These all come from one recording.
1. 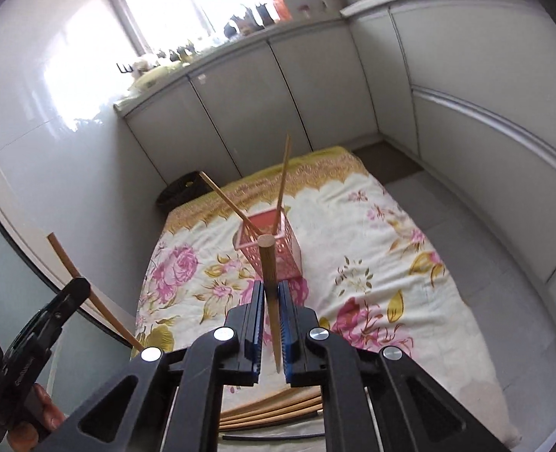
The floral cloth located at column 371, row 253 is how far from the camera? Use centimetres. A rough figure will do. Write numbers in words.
Thirty-six centimetres.
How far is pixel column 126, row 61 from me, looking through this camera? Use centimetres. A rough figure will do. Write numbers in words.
One hundred two centimetres.
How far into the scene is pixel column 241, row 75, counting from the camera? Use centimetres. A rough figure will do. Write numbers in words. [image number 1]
Ninety-two centimetres.
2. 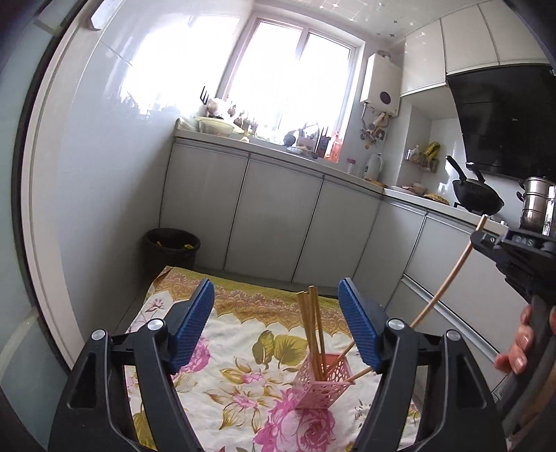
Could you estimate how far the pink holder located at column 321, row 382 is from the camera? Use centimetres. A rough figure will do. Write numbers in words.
Twenty-six centimetres.
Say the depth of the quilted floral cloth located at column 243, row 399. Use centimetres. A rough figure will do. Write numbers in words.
Twenty-eight centimetres.
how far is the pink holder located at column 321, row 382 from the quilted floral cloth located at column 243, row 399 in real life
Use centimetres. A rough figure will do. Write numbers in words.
Fourteen centimetres.
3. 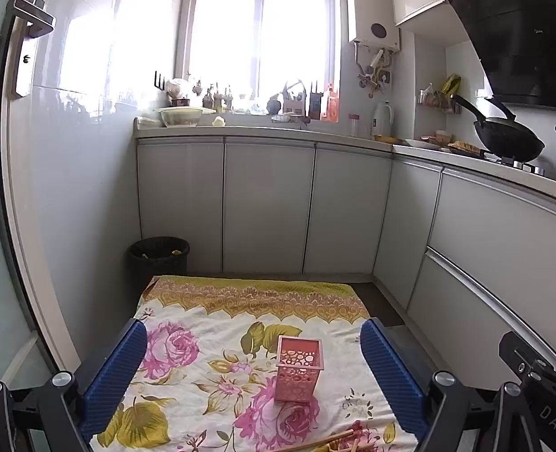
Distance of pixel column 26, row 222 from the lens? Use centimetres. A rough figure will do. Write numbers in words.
Thirty centimetres.
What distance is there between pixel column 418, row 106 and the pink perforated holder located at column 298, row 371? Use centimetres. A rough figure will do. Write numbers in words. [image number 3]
One hundred sixty-three centimetres.
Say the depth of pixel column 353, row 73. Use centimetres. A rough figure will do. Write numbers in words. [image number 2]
One hundred fifty-three centimetres.
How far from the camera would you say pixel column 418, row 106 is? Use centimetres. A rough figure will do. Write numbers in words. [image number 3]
One hundred forty-two centimetres.
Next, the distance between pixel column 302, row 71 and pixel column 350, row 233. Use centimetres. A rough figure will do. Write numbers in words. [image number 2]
One hundred forty-five centimetres.
